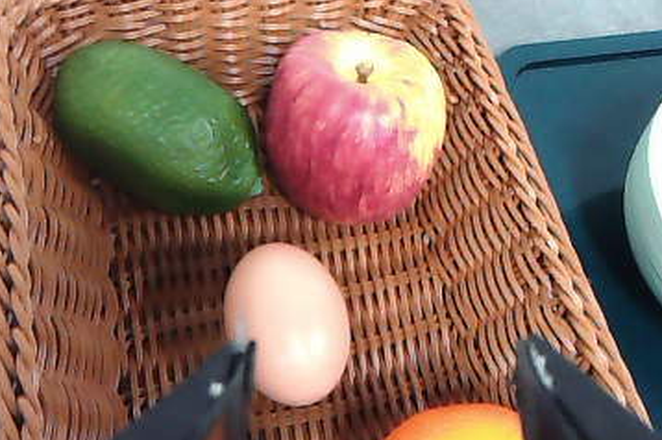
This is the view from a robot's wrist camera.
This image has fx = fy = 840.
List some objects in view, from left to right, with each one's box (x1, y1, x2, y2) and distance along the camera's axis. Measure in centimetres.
1. brown egg: [224, 244, 349, 407], 29.1 cm
2. red apple: [264, 30, 446, 224], 30.0 cm

